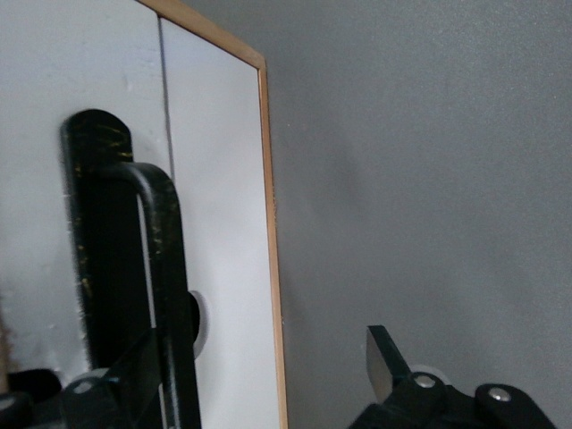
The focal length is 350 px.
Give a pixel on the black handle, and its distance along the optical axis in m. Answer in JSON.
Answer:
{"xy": [135, 260], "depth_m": 0.151}

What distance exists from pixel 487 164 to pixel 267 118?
0.163m

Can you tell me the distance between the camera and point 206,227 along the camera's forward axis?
20.0cm

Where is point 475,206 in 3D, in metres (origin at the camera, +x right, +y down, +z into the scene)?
(0.125, -0.008, 0.231)

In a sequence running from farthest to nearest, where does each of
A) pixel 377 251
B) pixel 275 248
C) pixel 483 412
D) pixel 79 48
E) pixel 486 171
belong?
pixel 275 248
pixel 377 251
pixel 486 171
pixel 79 48
pixel 483 412

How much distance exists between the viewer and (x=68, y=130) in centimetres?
12.5

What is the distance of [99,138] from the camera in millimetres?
136

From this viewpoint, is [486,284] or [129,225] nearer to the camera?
[129,225]

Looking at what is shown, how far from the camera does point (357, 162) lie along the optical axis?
0.844 ft

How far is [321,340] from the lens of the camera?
288 millimetres

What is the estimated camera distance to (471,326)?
24.1cm

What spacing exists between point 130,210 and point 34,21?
7.3 cm

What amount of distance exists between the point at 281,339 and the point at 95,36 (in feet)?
0.830

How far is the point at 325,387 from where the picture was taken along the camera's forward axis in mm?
292

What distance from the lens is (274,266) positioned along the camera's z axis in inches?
11.42

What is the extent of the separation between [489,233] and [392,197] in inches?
2.65

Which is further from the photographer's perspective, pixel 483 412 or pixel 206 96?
pixel 206 96

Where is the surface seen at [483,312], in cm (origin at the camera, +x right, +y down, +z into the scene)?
(13.4, 6.5, 23.7)
